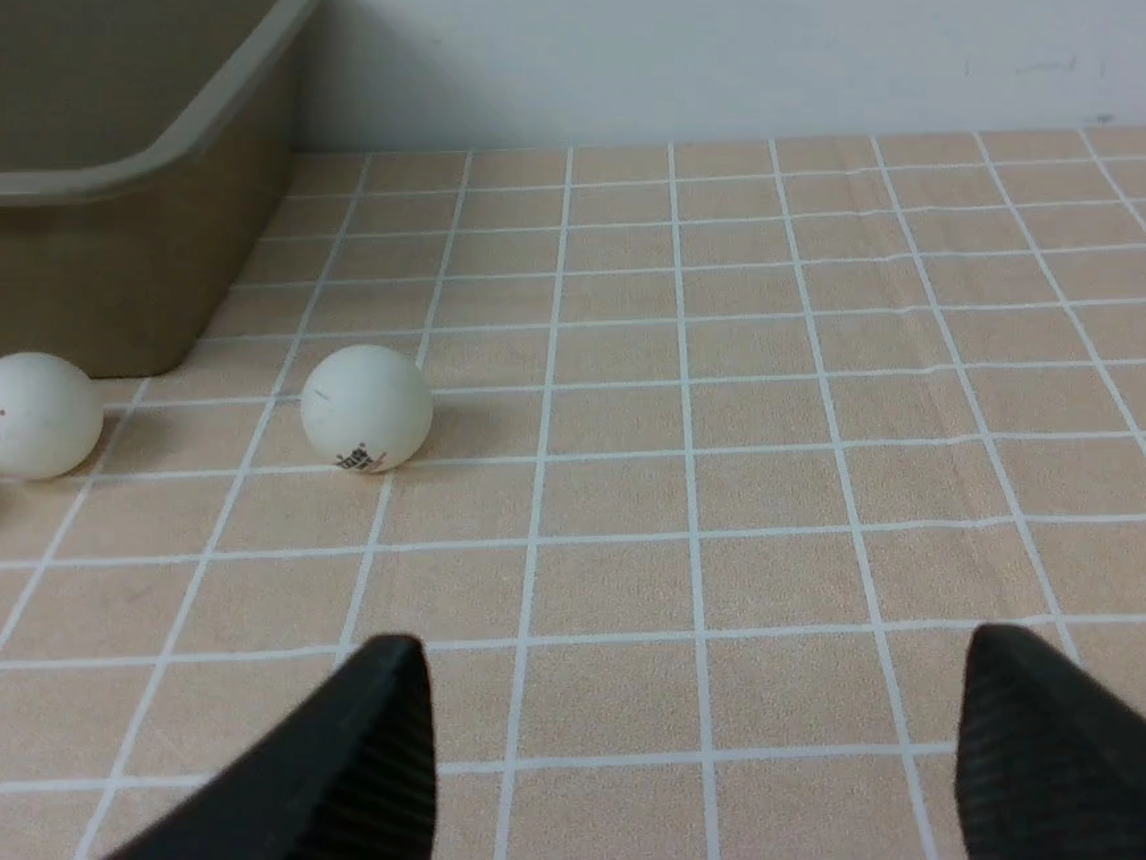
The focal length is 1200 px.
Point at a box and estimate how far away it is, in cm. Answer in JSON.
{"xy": [49, 266], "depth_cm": 38.3}
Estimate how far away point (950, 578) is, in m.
0.336
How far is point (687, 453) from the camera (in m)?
0.386
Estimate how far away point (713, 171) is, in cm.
55.3
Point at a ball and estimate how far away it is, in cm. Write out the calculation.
Location: (365, 409)
Edge pixels: (299, 408), (433, 408)
Apparent size = 433 - 299 = 134 px
Physical size ~ 4.0 cm
Distance from the camera = focal length * physical size / apparent size = 1200 * 4.0 / 134 = 35.8 cm
